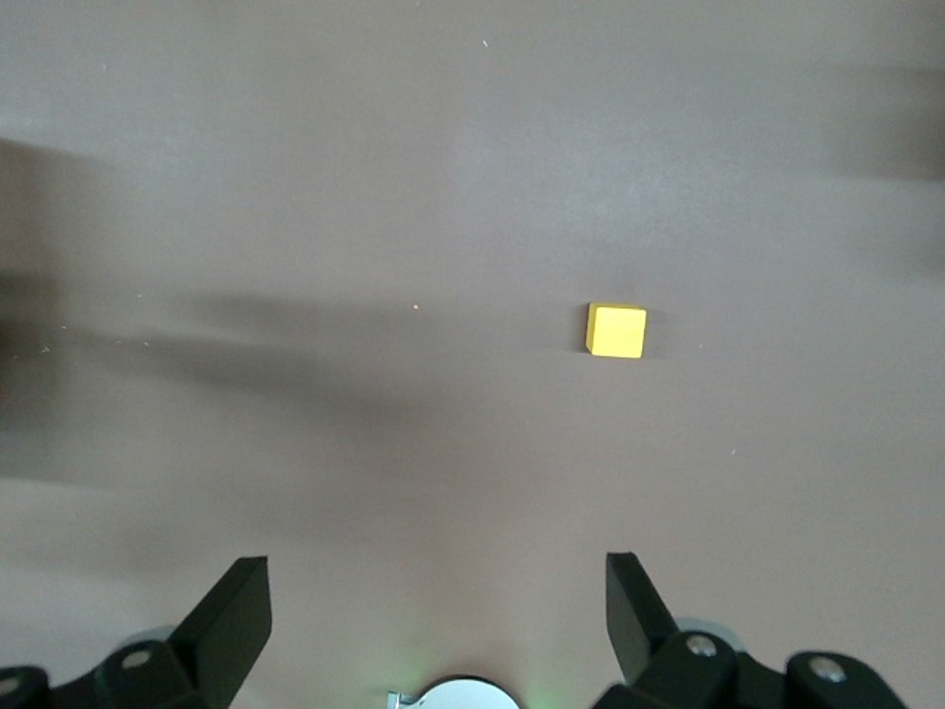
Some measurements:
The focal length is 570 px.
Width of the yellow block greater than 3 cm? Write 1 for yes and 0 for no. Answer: 1
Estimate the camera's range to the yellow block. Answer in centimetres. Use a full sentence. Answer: From where the picture was taken, the yellow block is about 57.2 cm away.
